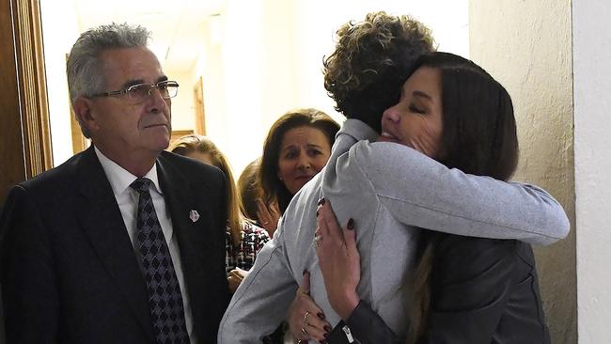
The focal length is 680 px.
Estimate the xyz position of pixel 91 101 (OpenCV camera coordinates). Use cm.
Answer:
(-50, -17, 158)

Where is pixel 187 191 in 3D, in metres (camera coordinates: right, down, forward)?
(-0.29, 0.05, 1.67)

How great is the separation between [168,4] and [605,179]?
229 inches

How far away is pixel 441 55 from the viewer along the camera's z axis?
115 centimetres

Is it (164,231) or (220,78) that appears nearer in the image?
(164,231)

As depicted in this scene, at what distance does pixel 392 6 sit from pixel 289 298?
203 cm

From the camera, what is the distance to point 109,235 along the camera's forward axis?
58.9 inches

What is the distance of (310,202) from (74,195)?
59 centimetres

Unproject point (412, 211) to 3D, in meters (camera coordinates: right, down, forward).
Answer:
(0.16, 0.06, 1.03)

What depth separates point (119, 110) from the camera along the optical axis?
156 cm

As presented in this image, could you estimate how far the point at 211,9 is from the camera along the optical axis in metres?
6.85

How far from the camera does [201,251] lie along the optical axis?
5.32ft

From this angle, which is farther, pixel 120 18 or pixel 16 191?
pixel 120 18

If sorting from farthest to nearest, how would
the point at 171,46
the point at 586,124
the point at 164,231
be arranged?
the point at 171,46 → the point at 164,231 → the point at 586,124

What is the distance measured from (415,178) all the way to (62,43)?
393 cm

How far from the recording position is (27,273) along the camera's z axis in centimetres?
140

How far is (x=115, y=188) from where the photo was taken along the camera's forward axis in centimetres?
158

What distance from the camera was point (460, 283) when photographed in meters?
1.04

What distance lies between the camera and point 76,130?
200 inches

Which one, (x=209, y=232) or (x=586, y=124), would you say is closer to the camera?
(x=586, y=124)

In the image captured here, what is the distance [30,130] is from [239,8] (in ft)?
13.5

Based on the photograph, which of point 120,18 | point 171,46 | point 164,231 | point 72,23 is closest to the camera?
point 164,231

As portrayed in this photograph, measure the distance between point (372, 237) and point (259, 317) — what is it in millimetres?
386
